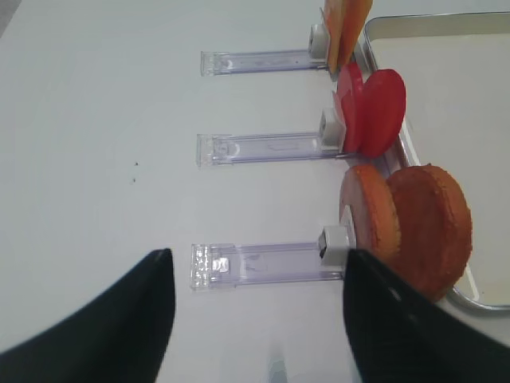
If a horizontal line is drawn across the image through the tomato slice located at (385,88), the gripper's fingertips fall below it.
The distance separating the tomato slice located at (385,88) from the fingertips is 279 mm.
